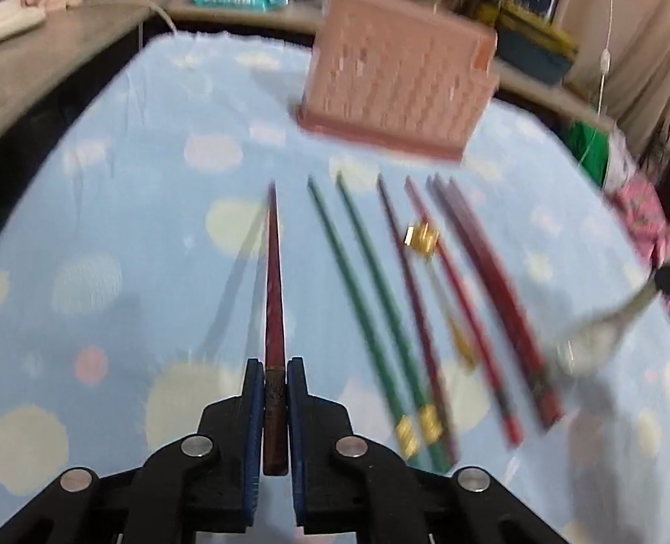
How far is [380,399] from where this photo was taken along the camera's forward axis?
20.9 centimetres

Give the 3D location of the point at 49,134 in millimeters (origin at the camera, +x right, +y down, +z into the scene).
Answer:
(-283, -141, 304)

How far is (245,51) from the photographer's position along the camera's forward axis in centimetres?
47.4

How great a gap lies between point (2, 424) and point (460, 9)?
1.112 metres

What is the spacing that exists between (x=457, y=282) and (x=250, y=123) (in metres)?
0.232

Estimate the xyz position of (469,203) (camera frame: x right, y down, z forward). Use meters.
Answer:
(0.131, -0.064, 0.360)

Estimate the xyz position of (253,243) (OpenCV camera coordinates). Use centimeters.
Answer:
(-5.3, -1.9, 25.6)

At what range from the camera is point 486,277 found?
0.296m

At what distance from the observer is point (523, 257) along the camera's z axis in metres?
0.329

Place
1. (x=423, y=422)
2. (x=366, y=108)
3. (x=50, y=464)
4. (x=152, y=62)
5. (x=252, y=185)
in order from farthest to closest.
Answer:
1. (x=152, y=62)
2. (x=366, y=108)
3. (x=252, y=185)
4. (x=423, y=422)
5. (x=50, y=464)

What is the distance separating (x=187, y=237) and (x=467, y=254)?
214 mm

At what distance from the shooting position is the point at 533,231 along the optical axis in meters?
0.362

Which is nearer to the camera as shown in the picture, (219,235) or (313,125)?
(219,235)

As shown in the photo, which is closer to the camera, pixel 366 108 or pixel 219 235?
pixel 219 235

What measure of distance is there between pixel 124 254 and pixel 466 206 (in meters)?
0.291

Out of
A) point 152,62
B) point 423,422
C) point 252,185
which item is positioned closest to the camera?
point 423,422

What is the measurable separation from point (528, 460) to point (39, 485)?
0.880ft

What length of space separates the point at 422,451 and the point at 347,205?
0.189 metres

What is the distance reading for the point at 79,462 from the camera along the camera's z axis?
14.0 centimetres

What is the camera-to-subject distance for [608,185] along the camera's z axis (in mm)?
938

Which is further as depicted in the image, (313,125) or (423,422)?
(313,125)

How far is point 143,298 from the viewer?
20.6 cm

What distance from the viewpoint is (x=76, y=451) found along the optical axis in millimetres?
143
